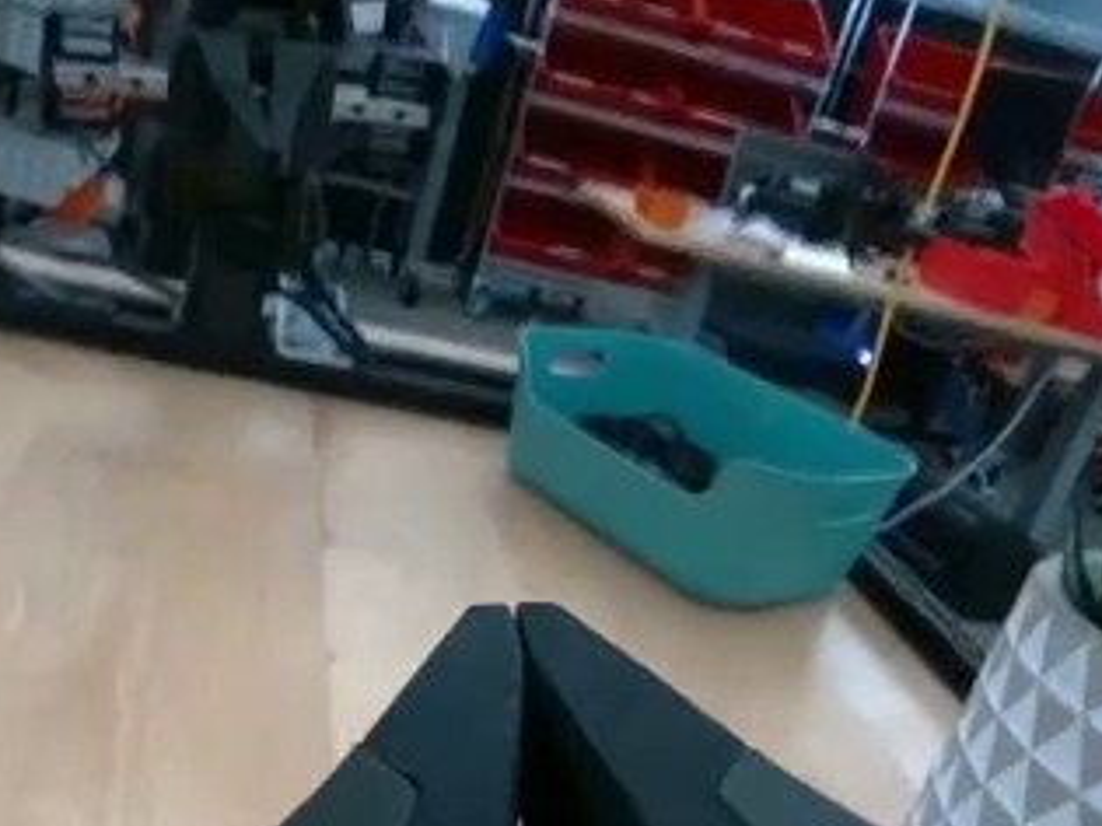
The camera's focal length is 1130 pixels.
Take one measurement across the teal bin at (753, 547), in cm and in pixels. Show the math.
True size ≈ 20.0 cm
Edges: (518, 386), (862, 552)
Apparent size = √((862 − 518)² + (552 − 386)²) = 382 px
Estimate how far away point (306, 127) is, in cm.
47.6
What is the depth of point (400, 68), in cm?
52.4
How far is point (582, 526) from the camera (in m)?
0.595
